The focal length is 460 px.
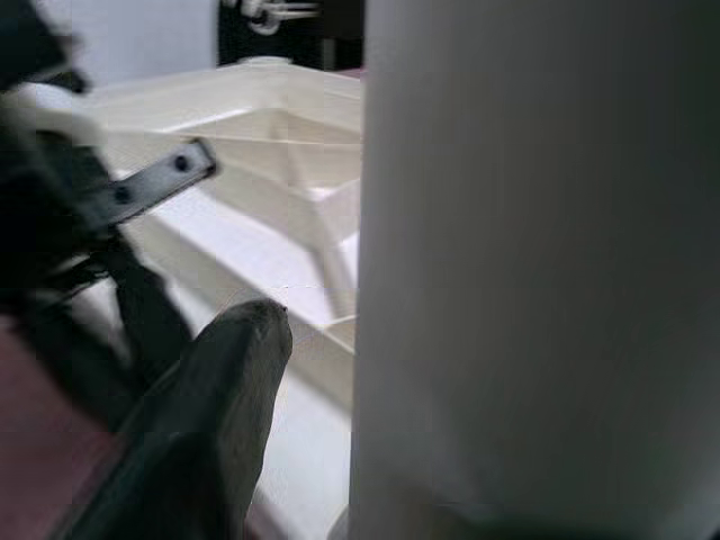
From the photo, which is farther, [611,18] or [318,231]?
[318,231]

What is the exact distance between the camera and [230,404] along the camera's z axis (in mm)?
65

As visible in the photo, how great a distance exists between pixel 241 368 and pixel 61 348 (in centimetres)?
8.9

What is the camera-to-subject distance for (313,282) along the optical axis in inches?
10.80

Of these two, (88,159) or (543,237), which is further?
(88,159)

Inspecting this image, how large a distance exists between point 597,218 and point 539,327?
14 millimetres

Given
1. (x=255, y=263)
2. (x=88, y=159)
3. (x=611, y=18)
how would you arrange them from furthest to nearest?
(x=255, y=263)
(x=88, y=159)
(x=611, y=18)

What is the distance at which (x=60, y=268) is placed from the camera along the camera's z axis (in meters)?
0.129

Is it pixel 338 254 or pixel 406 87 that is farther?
pixel 338 254

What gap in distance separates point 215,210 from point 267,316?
0.878ft

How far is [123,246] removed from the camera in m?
0.140

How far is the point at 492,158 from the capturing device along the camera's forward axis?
0.043 m

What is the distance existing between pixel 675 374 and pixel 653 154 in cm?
2.8

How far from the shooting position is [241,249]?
0.966 feet

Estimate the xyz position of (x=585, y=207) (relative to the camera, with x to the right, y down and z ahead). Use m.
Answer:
(0.021, -0.005, 0.044)

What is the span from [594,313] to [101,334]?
138 mm

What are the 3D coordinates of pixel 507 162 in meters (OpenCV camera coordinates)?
(0.014, -0.009, 0.043)

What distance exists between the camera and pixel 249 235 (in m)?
0.311

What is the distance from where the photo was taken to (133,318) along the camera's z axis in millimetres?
137

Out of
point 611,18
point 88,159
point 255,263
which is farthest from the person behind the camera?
point 255,263

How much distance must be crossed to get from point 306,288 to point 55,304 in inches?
5.80

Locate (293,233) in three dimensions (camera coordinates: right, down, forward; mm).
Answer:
(-47, -18, 312)

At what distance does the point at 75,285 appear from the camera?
0.447 ft
